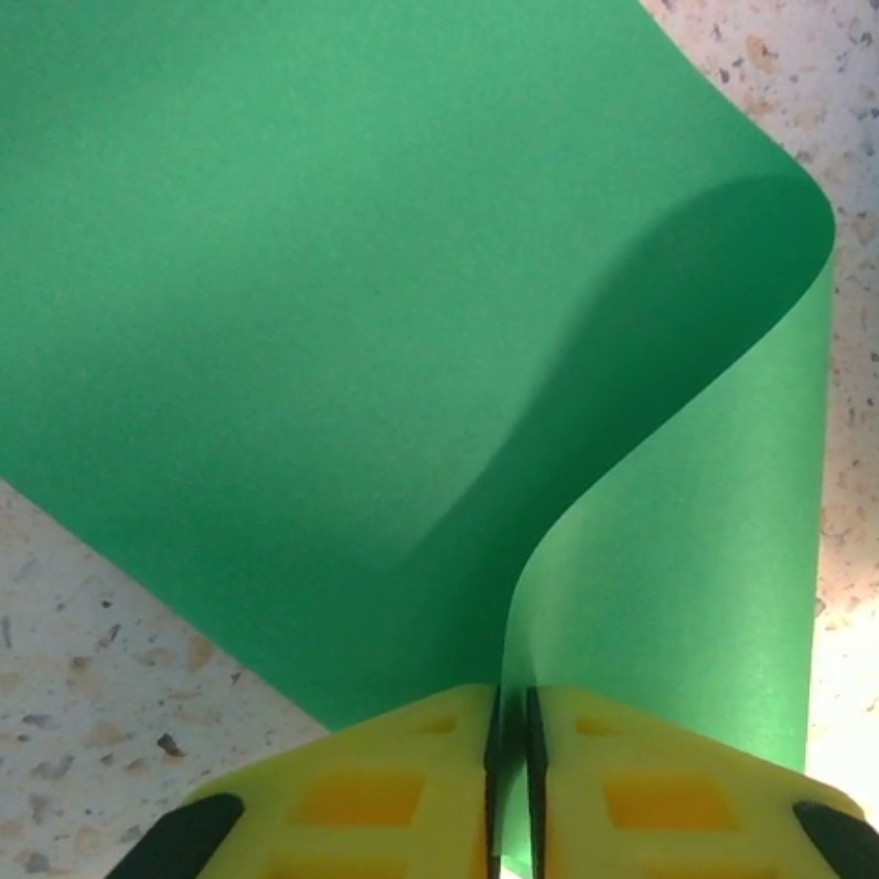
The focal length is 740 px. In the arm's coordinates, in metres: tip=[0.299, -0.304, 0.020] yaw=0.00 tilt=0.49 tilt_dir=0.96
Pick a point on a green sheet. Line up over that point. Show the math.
Green sheet: at (401, 328)
Where the gripper would land: (518, 719)
Error right in the picture ≈ -0.013 m
Error up in the picture ≈ 0.050 m
Picture right, in the arm's axes = (cos(yaw), sin(yaw)) = (cos(0.00), sin(0.00)) = (1.000, 0.000)
Picture up, in the arm's axes = (-sin(yaw), cos(yaw)) = (0.000, 1.000)
Move = error right · picture right + error up · picture up = -0.013 · (1.000, 0.000) + 0.050 · (0.000, 1.000) = (-0.013, 0.050) m
New position = tip + move = (0.299, -0.304) + (-0.013, 0.050) = (0.286, -0.254) m
Distance to move = √((-0.013)² + 0.050²) = 0.052 m
Lined up before moving (within 0.02 m)? 0.052 ≥ 0.02, so no
